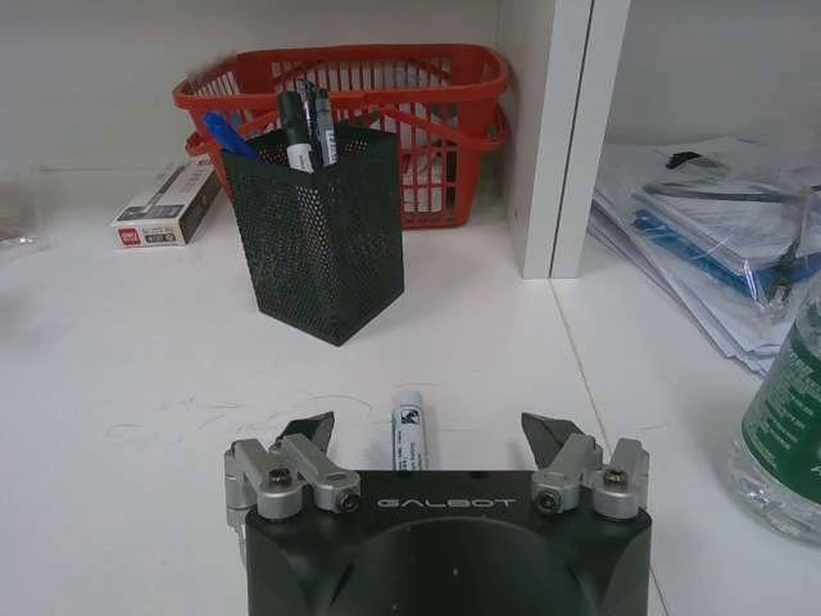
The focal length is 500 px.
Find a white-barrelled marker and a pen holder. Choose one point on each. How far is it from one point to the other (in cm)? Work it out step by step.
White-barrelled marker: pixel (408, 430), depth ~ 22.8 cm
Pen holder: pixel (317, 231), depth ~ 25.9 cm
Difference in the image plane ~ 10.6 cm
Depth difference = 25.9 - 22.8 = 3.1 cm
Total distance = sqrt(difference in the image plane**2 + depth difference**2) = sqrt(10.6**2 + 3.1**2) = 11.0 cm
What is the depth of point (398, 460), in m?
0.218
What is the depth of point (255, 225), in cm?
28.3
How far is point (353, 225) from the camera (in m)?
0.274
